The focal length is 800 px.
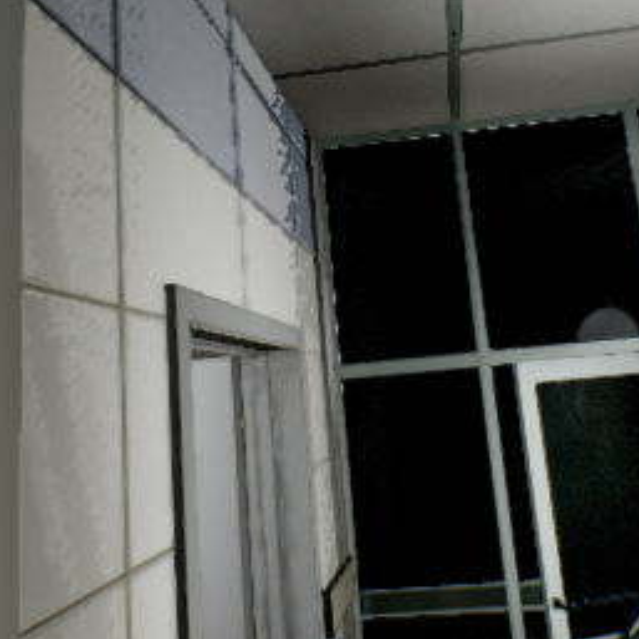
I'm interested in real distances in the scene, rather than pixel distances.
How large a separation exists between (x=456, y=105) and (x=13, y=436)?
3281 millimetres

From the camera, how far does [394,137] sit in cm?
424

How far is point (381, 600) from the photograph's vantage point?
4.10 metres

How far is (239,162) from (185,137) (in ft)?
1.93

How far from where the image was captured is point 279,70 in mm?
3335

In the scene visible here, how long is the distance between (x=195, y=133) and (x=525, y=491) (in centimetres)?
264

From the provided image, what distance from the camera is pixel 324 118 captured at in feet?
13.0

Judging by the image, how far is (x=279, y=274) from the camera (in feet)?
10.5

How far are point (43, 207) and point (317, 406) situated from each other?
254 cm

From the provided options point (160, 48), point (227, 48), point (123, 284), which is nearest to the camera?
point (123, 284)

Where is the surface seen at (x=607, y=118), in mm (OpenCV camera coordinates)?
(1540, -1092, 4077)

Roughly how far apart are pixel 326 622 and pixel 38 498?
7.57 feet

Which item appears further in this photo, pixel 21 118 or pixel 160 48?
pixel 160 48

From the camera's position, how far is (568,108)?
409cm

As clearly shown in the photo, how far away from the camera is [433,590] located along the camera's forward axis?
160 inches

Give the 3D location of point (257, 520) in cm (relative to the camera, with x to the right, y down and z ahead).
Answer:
(-24, 75, 327)

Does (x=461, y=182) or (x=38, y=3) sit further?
(x=461, y=182)

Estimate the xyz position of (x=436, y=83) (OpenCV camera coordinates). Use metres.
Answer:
(0.55, -1.13, 3.61)

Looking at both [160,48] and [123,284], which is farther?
[160,48]

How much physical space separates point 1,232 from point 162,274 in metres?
0.73

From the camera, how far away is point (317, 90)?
3594 mm

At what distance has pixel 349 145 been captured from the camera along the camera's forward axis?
4.29 meters

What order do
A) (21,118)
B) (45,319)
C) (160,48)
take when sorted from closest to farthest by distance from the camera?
(21,118) → (45,319) → (160,48)
